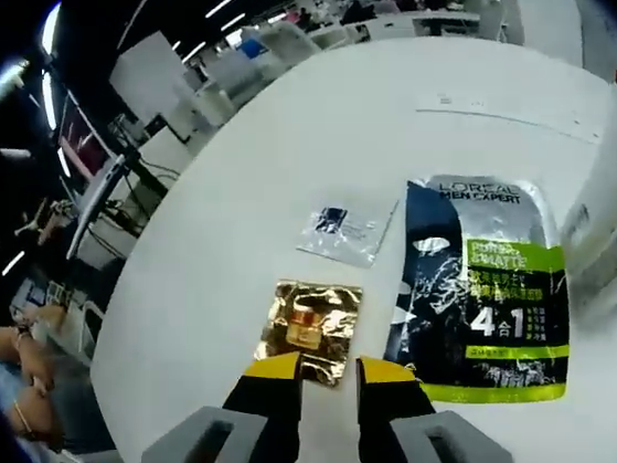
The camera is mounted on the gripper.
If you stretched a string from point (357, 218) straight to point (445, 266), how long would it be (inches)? 3.1in
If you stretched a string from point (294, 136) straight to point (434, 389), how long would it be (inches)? 12.5in
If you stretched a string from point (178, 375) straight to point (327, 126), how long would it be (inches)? 13.1in
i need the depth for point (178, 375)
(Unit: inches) 6.4in
